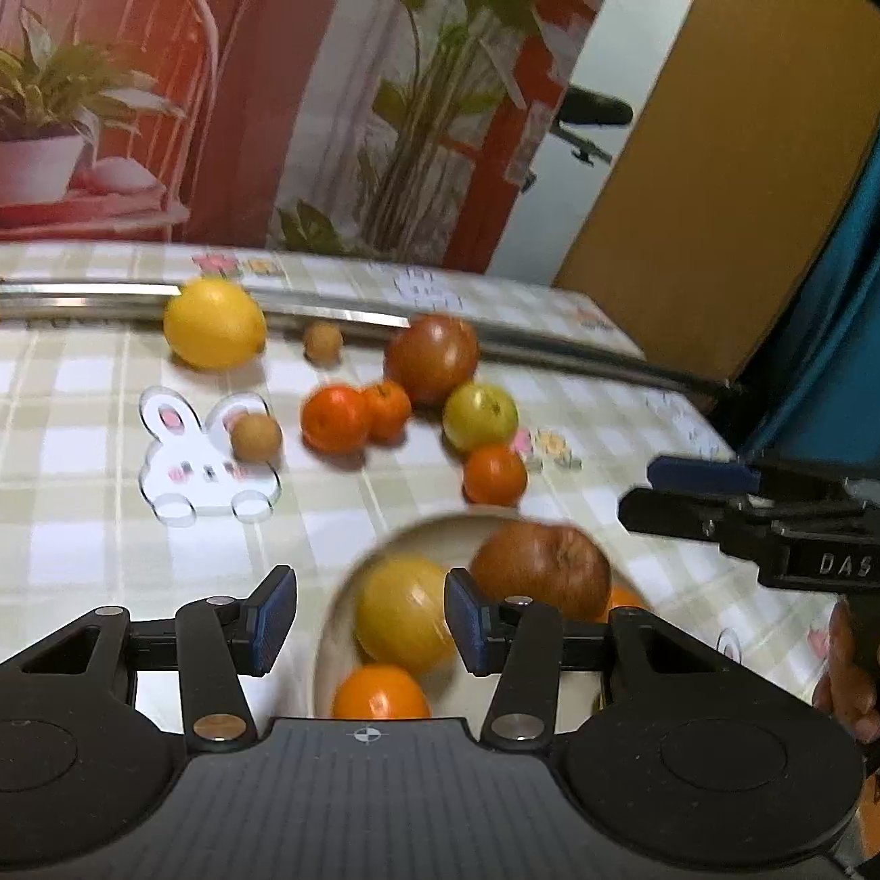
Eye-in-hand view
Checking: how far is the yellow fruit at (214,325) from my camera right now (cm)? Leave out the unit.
26.6
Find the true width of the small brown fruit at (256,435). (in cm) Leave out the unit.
2.6
